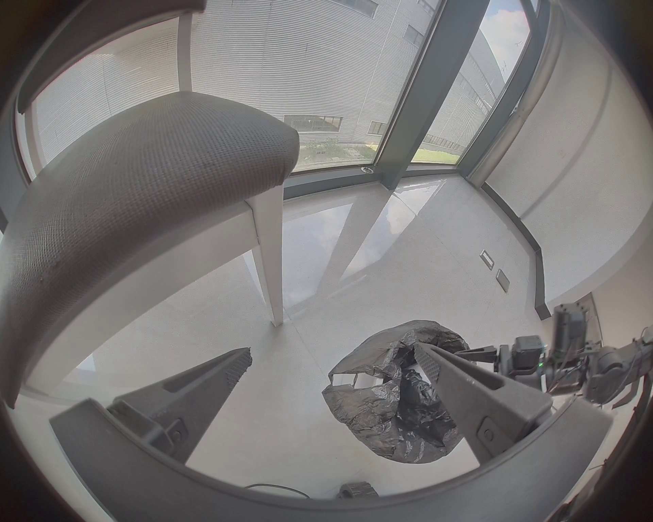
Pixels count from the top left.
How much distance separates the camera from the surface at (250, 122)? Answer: The camera is 7.8 cm from the surface at (250, 122).
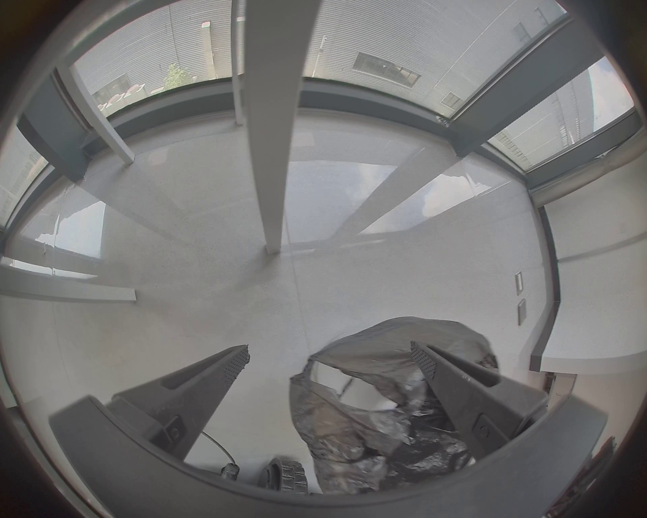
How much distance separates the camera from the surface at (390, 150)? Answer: The camera is 47.6 cm from the surface at (390, 150).
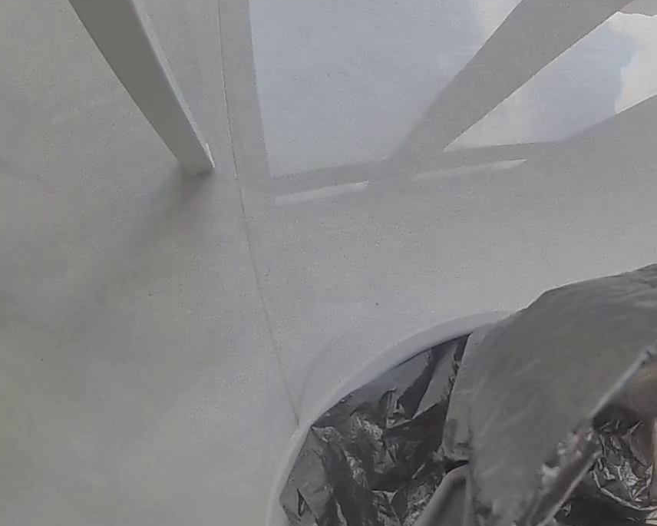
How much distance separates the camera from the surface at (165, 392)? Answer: The camera is 38.3 cm from the surface at (165, 392).
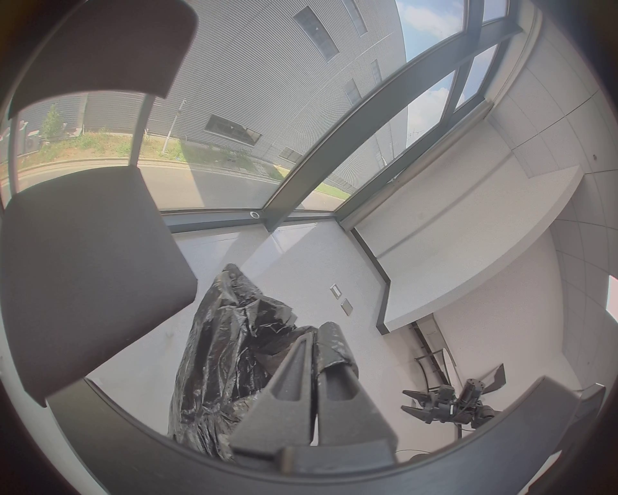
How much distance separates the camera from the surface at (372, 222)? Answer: The camera is 257.6 cm from the surface at (372, 222).
